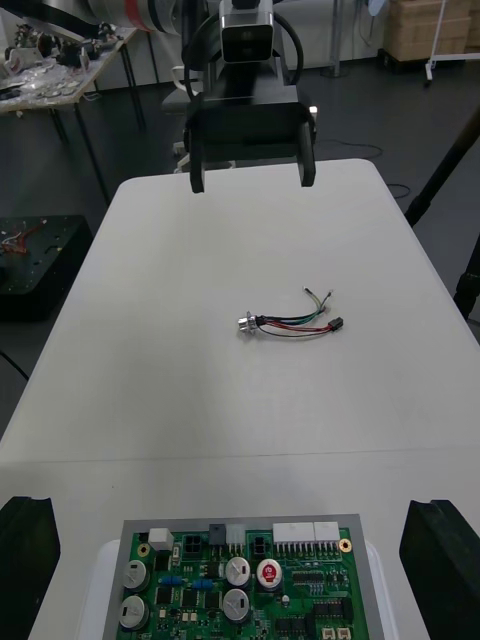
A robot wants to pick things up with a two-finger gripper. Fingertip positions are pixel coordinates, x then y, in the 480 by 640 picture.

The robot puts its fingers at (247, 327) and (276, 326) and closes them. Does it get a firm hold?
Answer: No

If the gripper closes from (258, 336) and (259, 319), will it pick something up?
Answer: Yes

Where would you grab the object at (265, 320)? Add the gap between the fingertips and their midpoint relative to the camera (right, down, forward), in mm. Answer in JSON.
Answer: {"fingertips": [[258, 342], [266, 312]], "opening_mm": 73, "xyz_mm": [48, 10, 663]}

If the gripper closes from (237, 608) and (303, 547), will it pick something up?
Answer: No

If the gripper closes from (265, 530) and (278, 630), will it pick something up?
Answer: Yes

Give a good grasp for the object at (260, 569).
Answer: [[262, 535], [276, 624]]

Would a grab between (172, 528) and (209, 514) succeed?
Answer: No

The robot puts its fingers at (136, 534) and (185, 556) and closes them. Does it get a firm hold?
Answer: Yes

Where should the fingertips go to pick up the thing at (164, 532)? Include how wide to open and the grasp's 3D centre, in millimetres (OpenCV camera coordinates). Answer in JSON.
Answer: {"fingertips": [[141, 540], [182, 543]], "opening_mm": 33, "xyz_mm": [-56, 172, 304]}

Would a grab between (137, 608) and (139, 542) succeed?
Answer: No

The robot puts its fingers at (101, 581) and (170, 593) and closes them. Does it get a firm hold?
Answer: No

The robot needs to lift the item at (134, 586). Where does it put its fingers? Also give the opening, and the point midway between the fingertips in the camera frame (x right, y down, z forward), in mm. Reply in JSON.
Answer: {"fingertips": [[97, 571], [179, 584]], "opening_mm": 64, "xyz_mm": [-72, 191, 290]}

